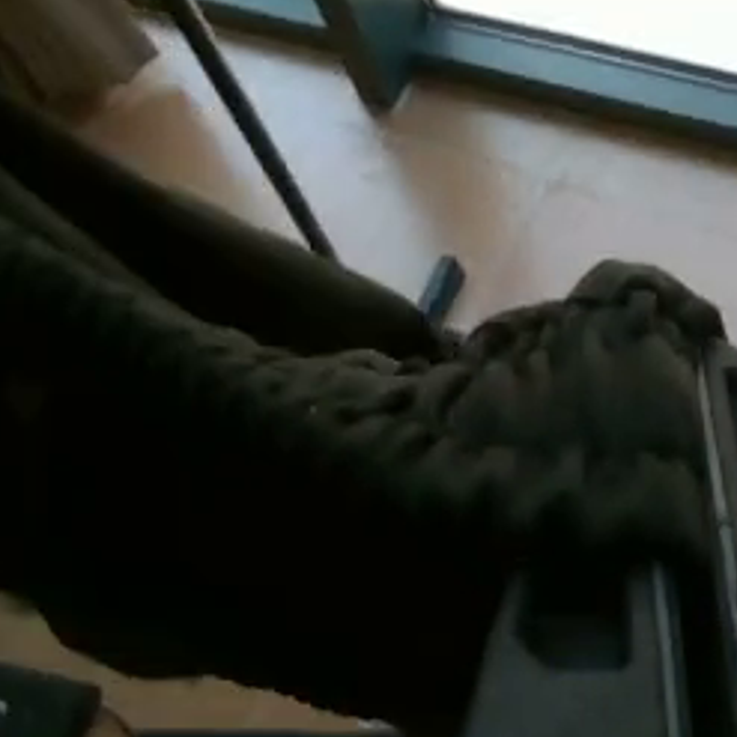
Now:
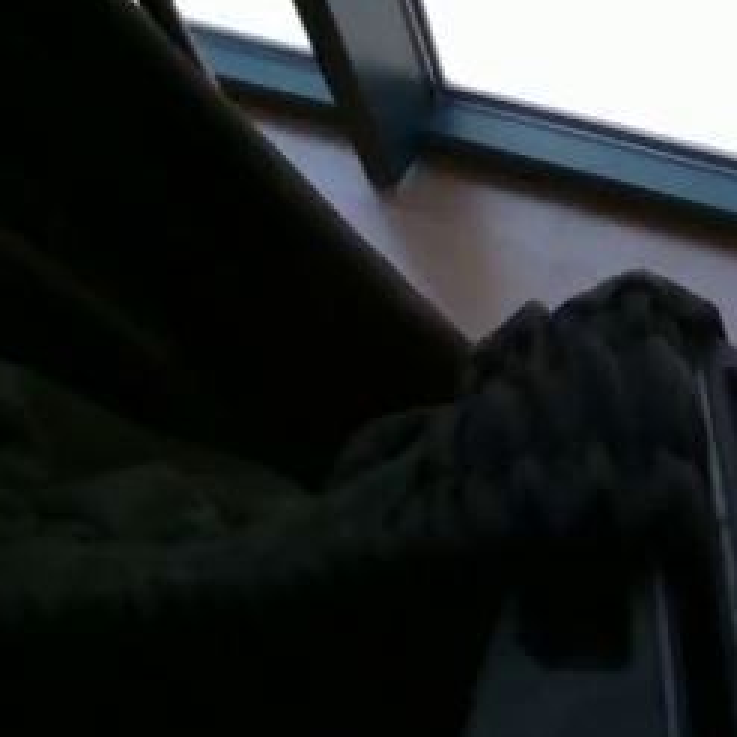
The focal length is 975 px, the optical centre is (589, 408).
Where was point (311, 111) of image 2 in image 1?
[303, 36]
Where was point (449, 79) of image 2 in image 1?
[441, 0]
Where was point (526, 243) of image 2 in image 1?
[522, 163]
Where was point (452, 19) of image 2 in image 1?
out of view
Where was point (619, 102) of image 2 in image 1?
[614, 16]
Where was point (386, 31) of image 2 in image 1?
out of view
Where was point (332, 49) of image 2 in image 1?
out of view
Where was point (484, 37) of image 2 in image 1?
out of view
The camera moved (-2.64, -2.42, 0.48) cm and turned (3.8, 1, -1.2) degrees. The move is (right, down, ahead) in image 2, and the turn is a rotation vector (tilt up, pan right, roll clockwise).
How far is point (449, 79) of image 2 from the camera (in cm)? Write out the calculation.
Same point in image 1: (441, 0)
Lens distortion: small
Corrected for the turn = (441, 0) rotated by (-3.8, -1, 1.2) degrees = (435, 70)
Parallax in x = 435 - 449 = -14 px
Pixels from centre = 435 - 589 = -154 px
Depth = (focal length · move right - pixels from centre · move ahead) / parallax = (975 · (-2.64) - (-154) · 0.48) / (-14) = (-2574 - (-73.92)) / (-14) = -2500.08 / (-14) = 178.6 cm
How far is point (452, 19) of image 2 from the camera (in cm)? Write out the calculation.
Same point in image 1: out of view, so can't triangulate
Estimated depth ≈ 164.4 cm
